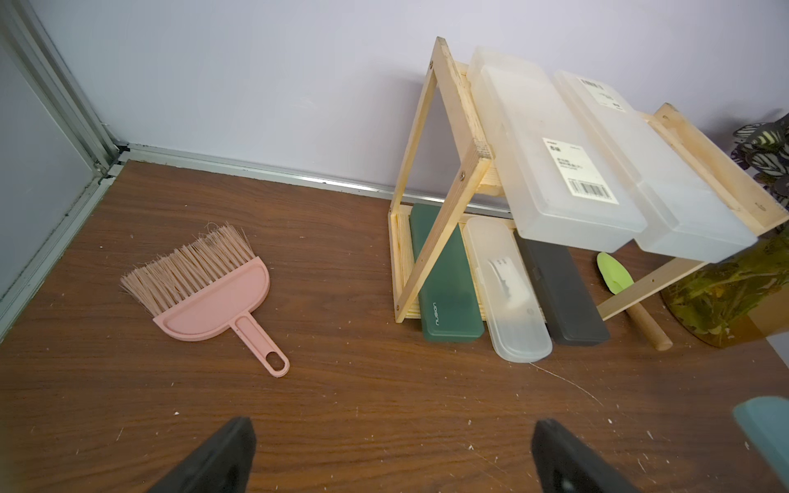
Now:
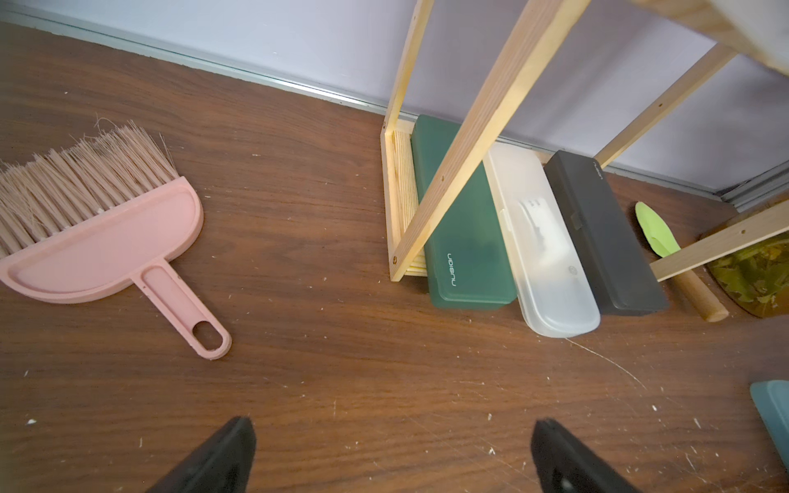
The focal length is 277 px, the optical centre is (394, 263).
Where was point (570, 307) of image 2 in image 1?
[529, 340]
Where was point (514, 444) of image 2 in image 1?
[488, 443]
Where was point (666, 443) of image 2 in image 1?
[620, 450]
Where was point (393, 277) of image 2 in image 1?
[397, 320]
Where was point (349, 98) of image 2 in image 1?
[365, 186]
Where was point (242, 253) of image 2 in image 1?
[294, 305]
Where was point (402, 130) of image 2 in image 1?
[402, 213]
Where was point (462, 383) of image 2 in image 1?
[448, 397]
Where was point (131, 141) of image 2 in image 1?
[226, 235]
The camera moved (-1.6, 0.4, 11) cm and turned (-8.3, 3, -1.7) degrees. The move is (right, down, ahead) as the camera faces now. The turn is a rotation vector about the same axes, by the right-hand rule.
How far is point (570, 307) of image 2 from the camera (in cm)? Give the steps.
Same point in image 1: (529, 340)
Lens distortion: small
Corrected for the turn = (529, 340) rotated by (8.3, -3, 1.7) degrees = (506, 300)
Disparity in x = 506 - 570 = -64 px
Pixels from centre = 506 - 394 = 112 px
Depth = (focal length · move right - pixels from centre · move ahead) / disparity = (277 · (-1.6) - 112 · 11) / (-64) = (-443.2 - 1232) / (-64) = -1675.2 / (-64) = 26.2 cm
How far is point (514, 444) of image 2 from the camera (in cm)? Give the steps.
Same point in image 1: (488, 443)
Lens distortion: small, but non-square pixels can throw off triangulation
Depth by eye ≈ 23.0 cm
